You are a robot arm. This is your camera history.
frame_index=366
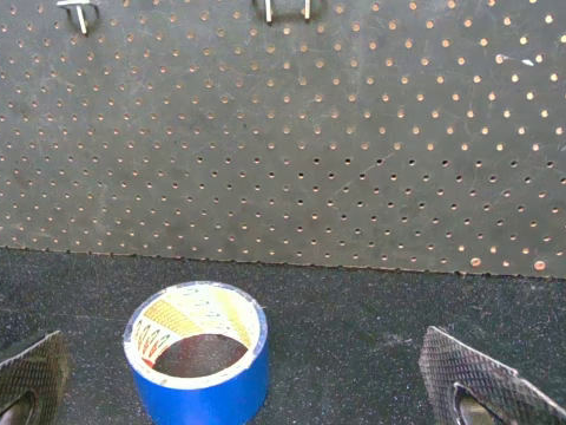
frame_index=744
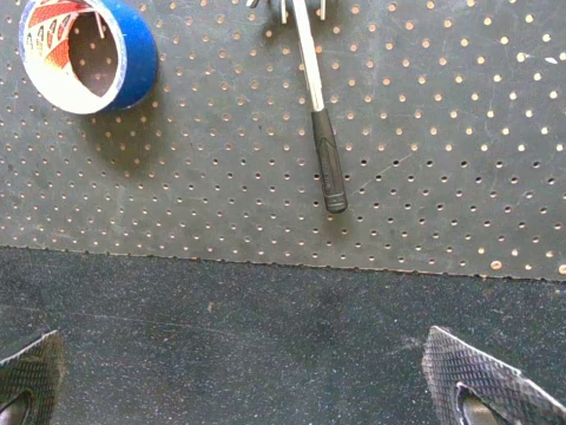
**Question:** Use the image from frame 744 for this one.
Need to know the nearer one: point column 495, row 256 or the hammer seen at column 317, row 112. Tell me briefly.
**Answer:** the hammer seen at column 317, row 112

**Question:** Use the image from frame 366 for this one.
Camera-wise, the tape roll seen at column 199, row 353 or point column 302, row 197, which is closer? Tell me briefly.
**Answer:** The tape roll seen at column 199, row 353, it seems.

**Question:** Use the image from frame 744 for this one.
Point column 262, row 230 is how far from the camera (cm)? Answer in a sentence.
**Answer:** Point column 262, row 230 sits about 36.6 centimetres away.

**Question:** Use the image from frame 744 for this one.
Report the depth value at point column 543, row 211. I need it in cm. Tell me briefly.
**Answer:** 33.0 centimetres, roughly.

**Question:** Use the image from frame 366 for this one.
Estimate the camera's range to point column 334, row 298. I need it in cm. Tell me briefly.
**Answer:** About 33.7 centimetres from the camera.

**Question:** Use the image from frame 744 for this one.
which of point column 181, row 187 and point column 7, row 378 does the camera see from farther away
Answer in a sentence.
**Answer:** It's point column 181, row 187.

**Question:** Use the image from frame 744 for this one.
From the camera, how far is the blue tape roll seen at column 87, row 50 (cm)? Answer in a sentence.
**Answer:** The depth is 31.8 centimetres.

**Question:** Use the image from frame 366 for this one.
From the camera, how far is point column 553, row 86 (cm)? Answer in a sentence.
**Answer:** It's 29.8 centimetres away.

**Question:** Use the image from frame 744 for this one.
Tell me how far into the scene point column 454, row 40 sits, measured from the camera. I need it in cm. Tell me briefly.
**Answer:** Roughly 28.8 centimetres from the viewpoint.

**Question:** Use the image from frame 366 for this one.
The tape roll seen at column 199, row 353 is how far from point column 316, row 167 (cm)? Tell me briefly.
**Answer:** Somewhere around 17.8 centimetres.

